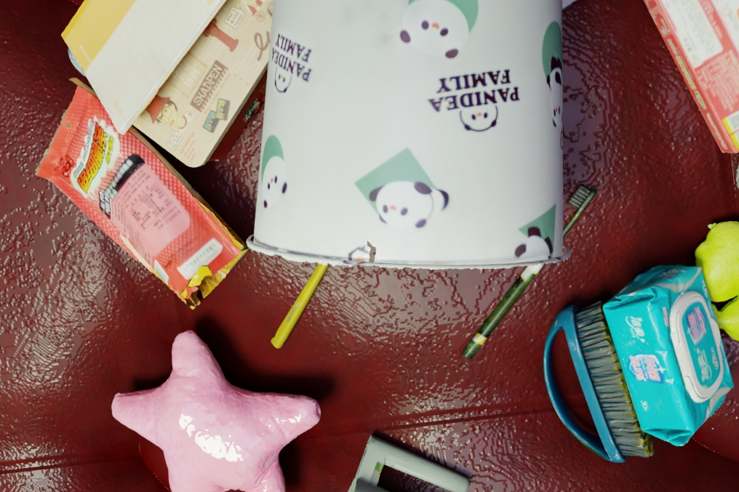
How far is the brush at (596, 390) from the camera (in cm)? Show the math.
Edges: (563, 309), (620, 463)
Actual size parallel to the image plane ≈ 14.2 cm
Apparent size = √((620 - 563)² + (463 - 309)²) = 164 px
Focal length ≈ 670 px
Distance from the camera = focal length · actual size / apparent size = 670 · 14.2 / 164 = 58.0 cm
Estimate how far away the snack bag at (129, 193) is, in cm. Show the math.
Edges: (59, 124), (230, 272)
Actual size parallel to the image plane ≈ 20.5 cm
Apparent size = √((230 - 59)² + (272 - 124)²) = 226 px
Distance from the camera = focal length · actual size / apparent size = 670 · 20.5 / 226 = 60.8 cm
